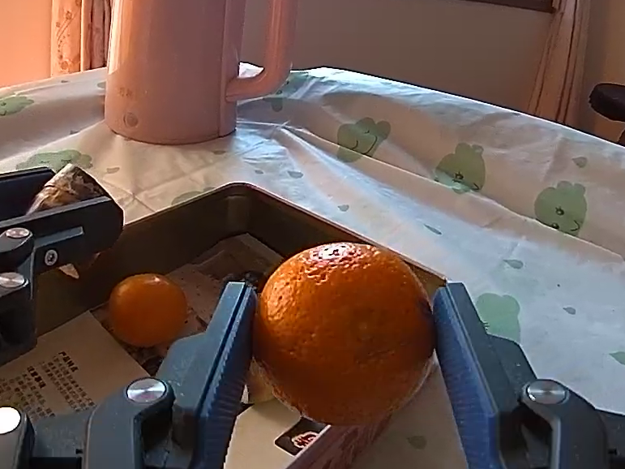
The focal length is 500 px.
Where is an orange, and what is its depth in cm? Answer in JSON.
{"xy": [342, 318], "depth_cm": 10.3}
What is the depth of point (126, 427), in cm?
6.5
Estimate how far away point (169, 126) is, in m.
0.43
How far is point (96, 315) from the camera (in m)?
0.23
